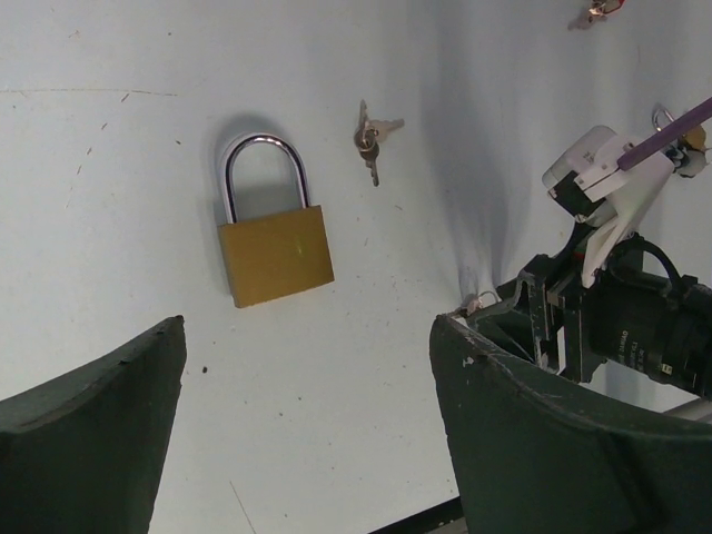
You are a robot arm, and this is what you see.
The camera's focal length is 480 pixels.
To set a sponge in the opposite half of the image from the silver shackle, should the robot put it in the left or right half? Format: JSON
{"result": "right"}

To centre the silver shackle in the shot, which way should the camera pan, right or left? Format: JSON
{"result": "left"}

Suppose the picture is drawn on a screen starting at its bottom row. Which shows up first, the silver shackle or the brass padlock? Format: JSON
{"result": "the brass padlock"}

